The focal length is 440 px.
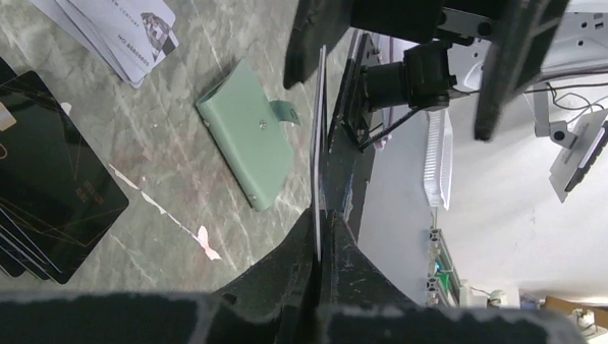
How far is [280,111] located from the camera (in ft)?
1.321

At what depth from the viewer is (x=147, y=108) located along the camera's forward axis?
0.291 metres

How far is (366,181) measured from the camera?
2.059ft

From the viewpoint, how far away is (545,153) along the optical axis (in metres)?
1.330

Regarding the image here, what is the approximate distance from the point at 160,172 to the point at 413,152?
0.696 meters

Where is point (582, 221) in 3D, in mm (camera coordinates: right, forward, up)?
(1095, 1631, -195)

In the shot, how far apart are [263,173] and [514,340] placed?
1.132ft

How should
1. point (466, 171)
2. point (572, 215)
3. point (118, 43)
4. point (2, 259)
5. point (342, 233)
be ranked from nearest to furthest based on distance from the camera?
point (342, 233) < point (2, 259) < point (118, 43) < point (466, 171) < point (572, 215)

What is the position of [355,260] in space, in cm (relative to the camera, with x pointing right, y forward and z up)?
(1.2, 9.8, -2.0)

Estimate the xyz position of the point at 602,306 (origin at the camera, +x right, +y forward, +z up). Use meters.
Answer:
(1.687, 2.327, -0.765)

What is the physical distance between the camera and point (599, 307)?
233.1 centimetres

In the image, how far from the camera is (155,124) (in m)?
0.295

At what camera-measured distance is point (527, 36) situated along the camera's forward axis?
0.118 meters

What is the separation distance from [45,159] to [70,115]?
0.106ft

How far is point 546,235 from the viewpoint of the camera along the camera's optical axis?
1.791m

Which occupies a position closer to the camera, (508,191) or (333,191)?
(333,191)

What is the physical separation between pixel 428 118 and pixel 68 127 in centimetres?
94.4

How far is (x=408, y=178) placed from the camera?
856 millimetres

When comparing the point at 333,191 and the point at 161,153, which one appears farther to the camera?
the point at 333,191

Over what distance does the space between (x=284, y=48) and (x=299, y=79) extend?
0.339 metres

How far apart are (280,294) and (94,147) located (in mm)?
210

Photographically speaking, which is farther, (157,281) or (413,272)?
(413,272)

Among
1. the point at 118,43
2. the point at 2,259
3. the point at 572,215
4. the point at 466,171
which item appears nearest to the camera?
the point at 2,259
